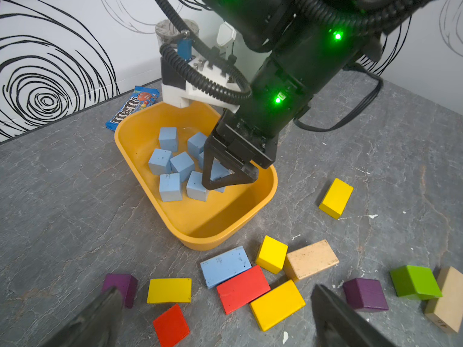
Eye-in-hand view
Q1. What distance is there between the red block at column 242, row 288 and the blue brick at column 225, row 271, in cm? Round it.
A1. around 3 cm

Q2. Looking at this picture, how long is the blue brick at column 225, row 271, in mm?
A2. around 60 mm

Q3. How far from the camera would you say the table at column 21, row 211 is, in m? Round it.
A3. around 0.31 m

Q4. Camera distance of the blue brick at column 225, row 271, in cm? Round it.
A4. around 25 cm

